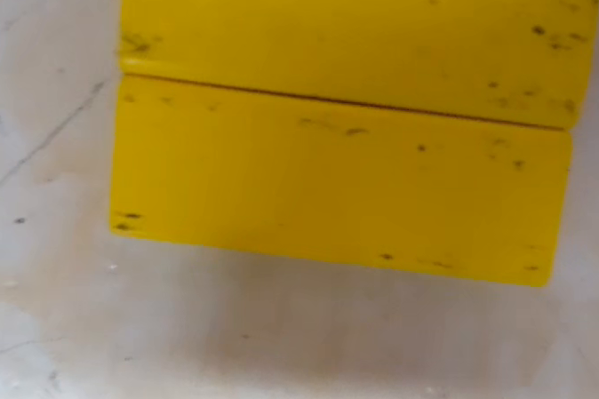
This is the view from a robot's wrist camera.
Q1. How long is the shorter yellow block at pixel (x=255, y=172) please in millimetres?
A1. 91 mm

